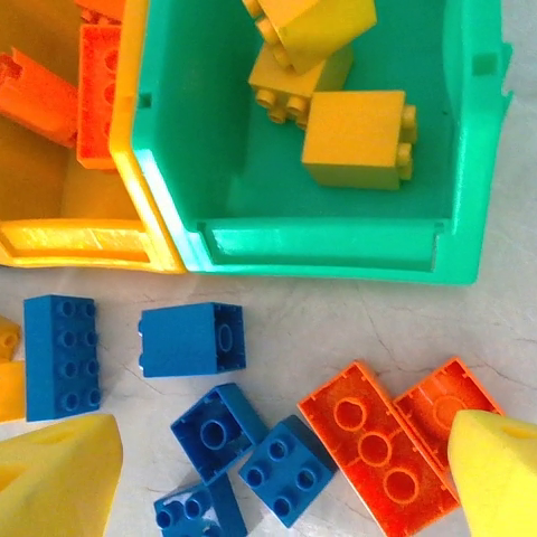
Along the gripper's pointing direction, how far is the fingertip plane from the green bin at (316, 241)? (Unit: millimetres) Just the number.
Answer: 90
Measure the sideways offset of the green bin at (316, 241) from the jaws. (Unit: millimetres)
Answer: right by 13
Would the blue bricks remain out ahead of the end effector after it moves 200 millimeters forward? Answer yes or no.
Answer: No.
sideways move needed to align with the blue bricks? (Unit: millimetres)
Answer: left by 39
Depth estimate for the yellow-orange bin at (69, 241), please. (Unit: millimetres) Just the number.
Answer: 214
